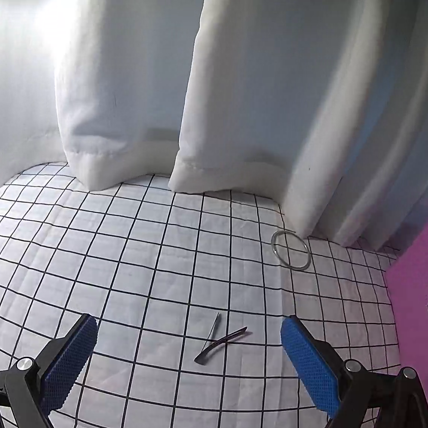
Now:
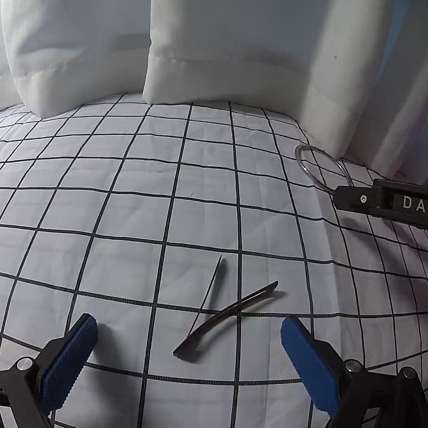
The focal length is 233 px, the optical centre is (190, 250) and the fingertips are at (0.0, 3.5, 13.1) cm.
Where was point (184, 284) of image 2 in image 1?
[199, 327]
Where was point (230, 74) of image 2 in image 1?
[233, 173]
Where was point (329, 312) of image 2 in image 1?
[277, 345]
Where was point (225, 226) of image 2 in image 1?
[221, 295]
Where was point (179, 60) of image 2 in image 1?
[199, 168]
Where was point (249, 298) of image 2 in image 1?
[232, 334]
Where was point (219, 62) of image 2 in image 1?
[226, 166]
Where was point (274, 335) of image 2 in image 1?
[244, 354]
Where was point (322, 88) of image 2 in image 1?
[298, 189]
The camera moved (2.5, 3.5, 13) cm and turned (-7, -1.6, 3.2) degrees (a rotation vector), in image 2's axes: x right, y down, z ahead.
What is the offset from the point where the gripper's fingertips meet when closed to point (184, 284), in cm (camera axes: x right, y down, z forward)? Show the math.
Same point in image 1: (199, 327)
Lens distortion: small
Without the rotation = (199, 327) rotated by (7, 1.6, -3.2) degrees = (209, 296)
Disparity in x = 209 - 184 = 25 px
Pixels from centre = 209 - 190 = 19 px
Depth = (focal length * move right - pixels from centre * move ahead) / disparity = (233 * 2.5 - 19 * 13) / 25 = (582.5 - 247) / 25 = 335.5 / 25 = 13.4 cm
Right of the camera = (x - centre x) * depth / focal length = (184 - 190) * 13.4 / 233 = -0.3 cm
Down from the camera = (y - centre y) * depth / focal length = (284 - 250) * 13.4 / 233 = 2.0 cm
Offset = (right, down, depth) - fingertips = (-0.3, 2.0, 13.4) - (0.0, 3.5, 13.1) = (-0.3, -1.5, 0.3) cm
Would closing now pinch that exact spot? maybe
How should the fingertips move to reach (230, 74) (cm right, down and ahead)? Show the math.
Same point in image 1: (233, 173)
Lens distortion: too large to triangulate
Depth by eye: about 21.5 cm
Right of the camera: about 4.7 cm
Down from the camera: about -20.9 cm
Offset = (right, down, depth) - fingertips = (4.7, -20.9, 21.5) - (0.0, 3.5, 13.1) = (4.7, -24.4, 8.4) cm
Would closing now pinch that exact spot? no
